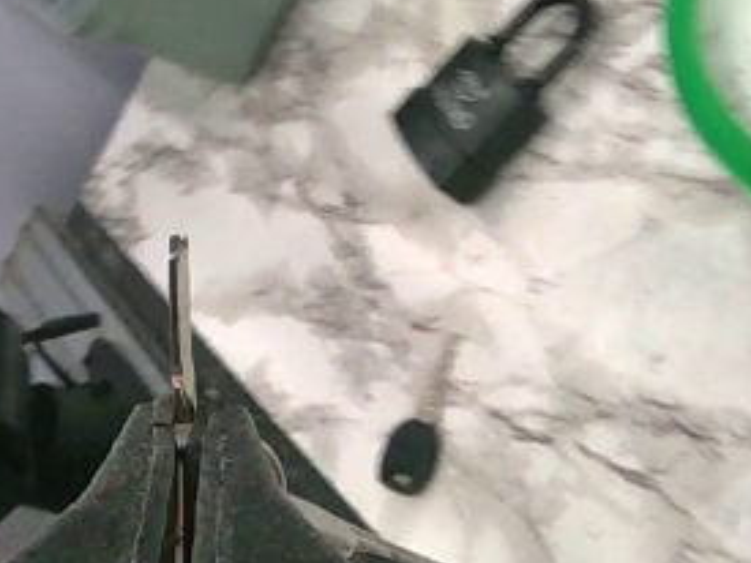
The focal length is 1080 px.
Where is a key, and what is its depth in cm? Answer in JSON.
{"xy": [411, 449], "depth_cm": 40.7}
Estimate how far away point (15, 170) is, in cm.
78.6
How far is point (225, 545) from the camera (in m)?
0.093
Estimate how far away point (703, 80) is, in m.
0.334
